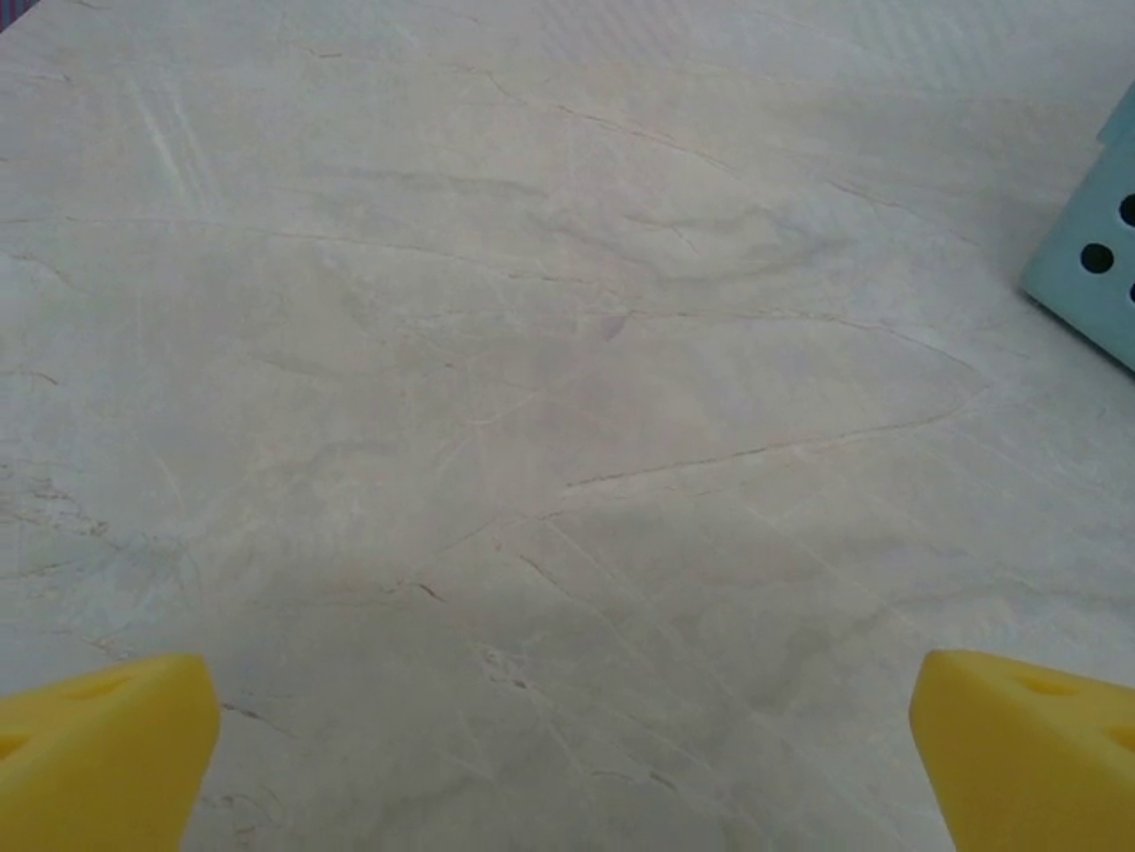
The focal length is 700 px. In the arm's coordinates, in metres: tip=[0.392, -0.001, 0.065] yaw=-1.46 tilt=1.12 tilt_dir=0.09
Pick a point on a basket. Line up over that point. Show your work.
Basket: pixel (1096, 267)
Going straight down, the gripper lands at: (550, 769)
Error right in the picture ≈ 0.144 m
Error up in the picture ≈ 0.116 m
Picture right, in the arm's axes = (cos(yaw), sin(yaw)) = (cos(-1.46), sin(-1.46)) = (0.111, -0.994)
Picture up, in the arm's axes = (-sin(yaw), cos(yaw)) = (0.994, 0.111)
Move = error right * picture right + error up * picture up = 0.144 * (0.111, -0.994) + 0.116 * (0.994, 0.111) = (0.131, -0.130) m
New position = tip + move = (0.392, -0.001) + (0.131, -0.130) = (0.523, -0.131) m
Length of the move = sqrt(0.131^2 + (-0.130)^2) = 0.185 m
Lined up already (within 0.02 m)? 0.185 >= 0.02, so no
